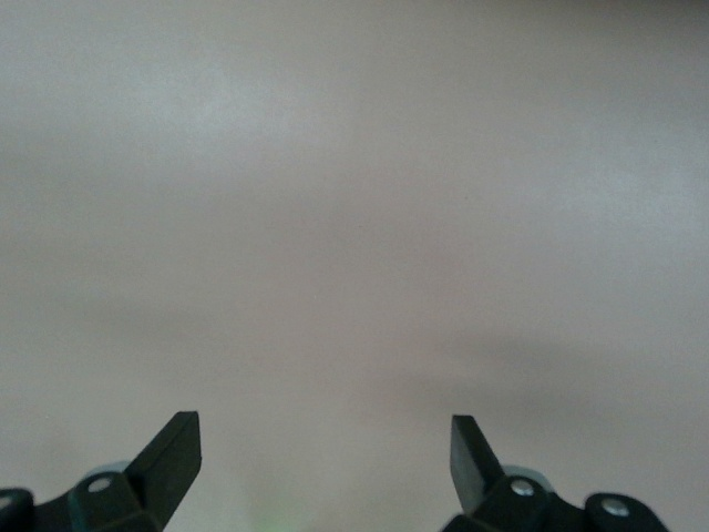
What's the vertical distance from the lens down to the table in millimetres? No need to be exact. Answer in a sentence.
The camera is at 563 millimeters.
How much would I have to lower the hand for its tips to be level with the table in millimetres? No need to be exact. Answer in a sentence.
The tips are 412 millimeters up.
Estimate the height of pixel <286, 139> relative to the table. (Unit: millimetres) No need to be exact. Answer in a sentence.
It's 0 millimeters up.
